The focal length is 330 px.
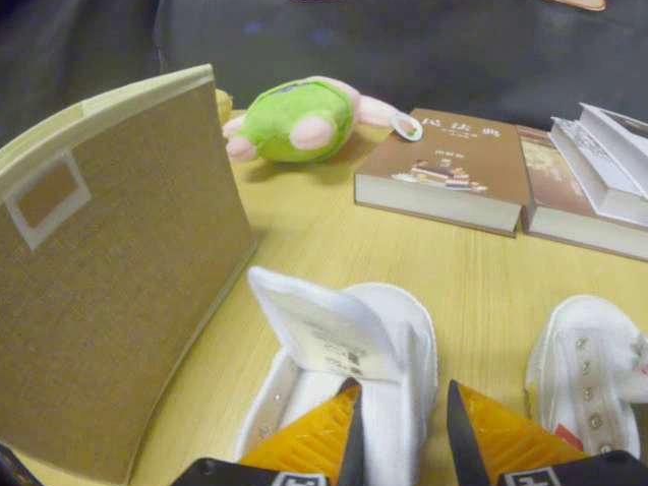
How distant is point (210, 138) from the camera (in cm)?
19.8

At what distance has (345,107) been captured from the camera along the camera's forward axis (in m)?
0.355

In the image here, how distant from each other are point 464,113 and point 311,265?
58.8 cm

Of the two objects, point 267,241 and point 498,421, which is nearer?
point 498,421

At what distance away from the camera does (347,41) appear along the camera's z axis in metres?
0.611

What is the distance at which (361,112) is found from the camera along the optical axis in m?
0.383

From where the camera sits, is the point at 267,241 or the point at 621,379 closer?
the point at 621,379

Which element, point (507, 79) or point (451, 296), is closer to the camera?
point (451, 296)

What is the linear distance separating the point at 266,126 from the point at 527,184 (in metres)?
0.284

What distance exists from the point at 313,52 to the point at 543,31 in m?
0.497

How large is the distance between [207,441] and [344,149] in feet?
1.316

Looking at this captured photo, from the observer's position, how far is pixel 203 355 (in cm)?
21.2

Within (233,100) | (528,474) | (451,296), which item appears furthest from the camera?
(233,100)

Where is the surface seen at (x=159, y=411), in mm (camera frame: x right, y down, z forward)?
(-120, 121, 177)

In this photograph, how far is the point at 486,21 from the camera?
1.539ft

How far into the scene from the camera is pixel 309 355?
0.444ft

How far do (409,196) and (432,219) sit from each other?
0.034m

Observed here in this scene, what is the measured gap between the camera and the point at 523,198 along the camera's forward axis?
265 millimetres

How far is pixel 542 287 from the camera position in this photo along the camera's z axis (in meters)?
0.227

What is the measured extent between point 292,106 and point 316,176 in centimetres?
9.8

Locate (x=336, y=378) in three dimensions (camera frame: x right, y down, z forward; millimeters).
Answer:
(3, 70, 140)

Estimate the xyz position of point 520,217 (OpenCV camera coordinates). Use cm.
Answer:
(19.5, -3.3, 29.4)

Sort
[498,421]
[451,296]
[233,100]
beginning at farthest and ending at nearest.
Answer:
[233,100] > [451,296] > [498,421]
